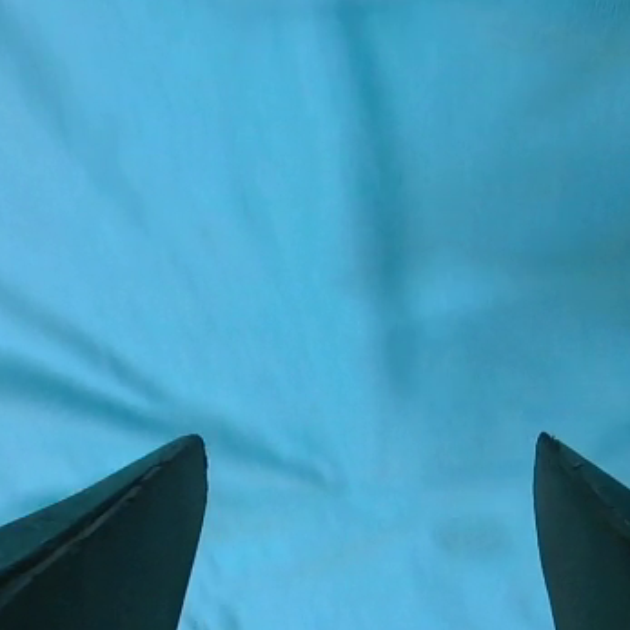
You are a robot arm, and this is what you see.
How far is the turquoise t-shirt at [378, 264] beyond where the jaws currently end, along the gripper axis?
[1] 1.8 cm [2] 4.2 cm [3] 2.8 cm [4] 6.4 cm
4
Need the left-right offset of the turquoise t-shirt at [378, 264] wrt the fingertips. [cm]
right: 0.1 cm
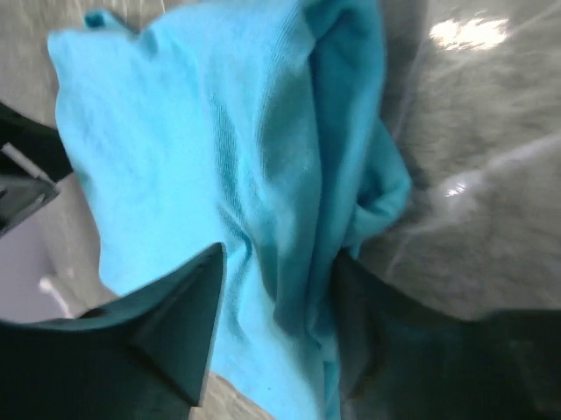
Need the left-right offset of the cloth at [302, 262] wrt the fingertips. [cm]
right: 1.1 cm
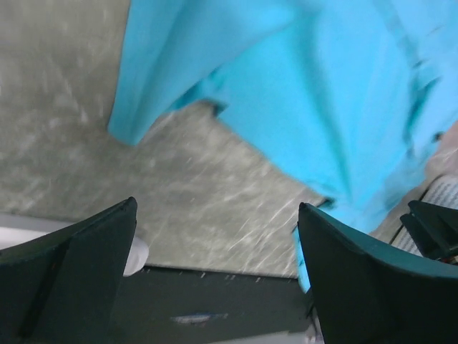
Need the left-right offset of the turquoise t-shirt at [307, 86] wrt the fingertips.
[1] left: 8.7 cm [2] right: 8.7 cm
2
